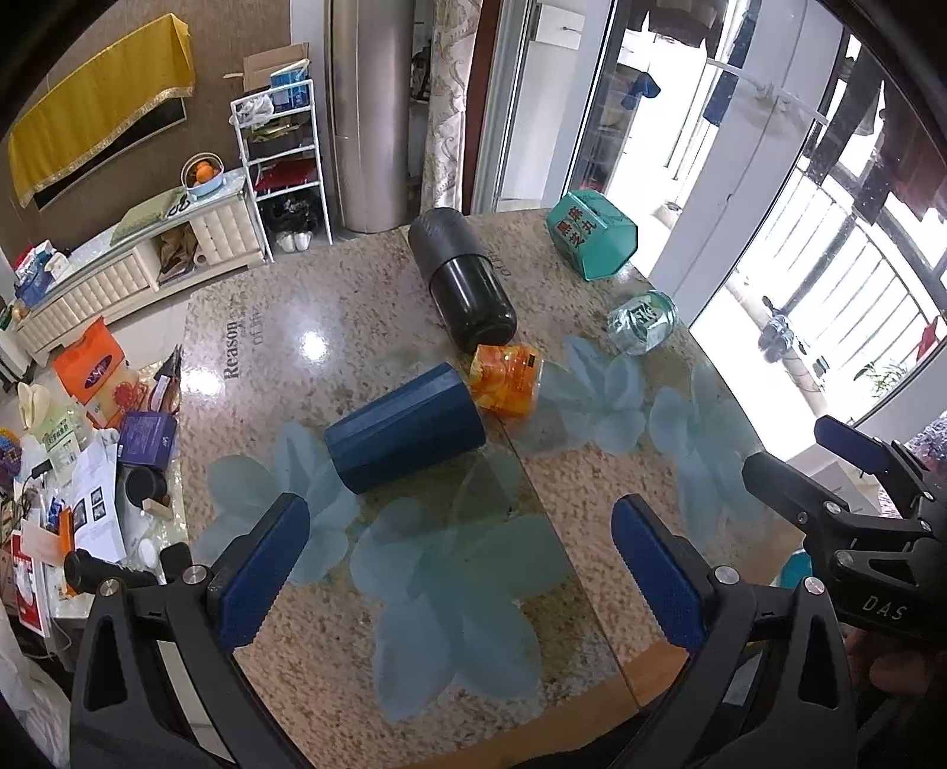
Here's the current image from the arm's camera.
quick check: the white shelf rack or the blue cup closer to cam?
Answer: the blue cup
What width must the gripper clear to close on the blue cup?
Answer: about 2.6 inches
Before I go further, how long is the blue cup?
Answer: about 4.5 inches
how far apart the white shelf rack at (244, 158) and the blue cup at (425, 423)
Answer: about 58.6 inches
